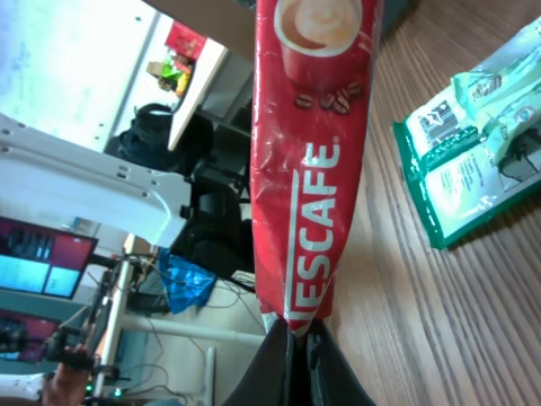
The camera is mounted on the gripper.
Which is the closer of the two, the sachet seen at (311, 147) or point (174, 381)? sachet seen at (311, 147)
In terms of distance from the camera, does point (179, 135) exceed point (222, 238)? (yes/no) Yes
what depth is point (227, 307) at
(in centimetres) 246.1
Camera-wise, point (34, 203) or point (487, 213), which is closer? point (487, 213)
Tell me the distance from the viewpoint to point (382, 344). (in centimetres) 31.6
how far is point (487, 213) from the sachet seen at (311, 147) in real life
(in centimetres) 23.0
